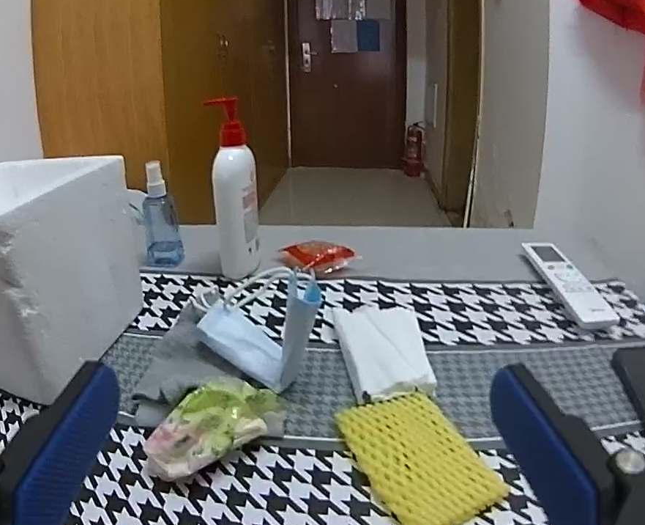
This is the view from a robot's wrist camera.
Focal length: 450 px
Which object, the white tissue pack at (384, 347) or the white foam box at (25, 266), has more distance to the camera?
the white tissue pack

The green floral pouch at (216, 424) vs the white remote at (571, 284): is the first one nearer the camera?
yes

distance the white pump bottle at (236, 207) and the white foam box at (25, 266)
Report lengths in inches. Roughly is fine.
10 inches

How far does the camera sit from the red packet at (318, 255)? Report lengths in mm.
506 millimetres

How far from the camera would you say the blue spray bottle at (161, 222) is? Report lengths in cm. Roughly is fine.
52 centimetres

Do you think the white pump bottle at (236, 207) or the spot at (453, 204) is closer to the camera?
the white pump bottle at (236, 207)

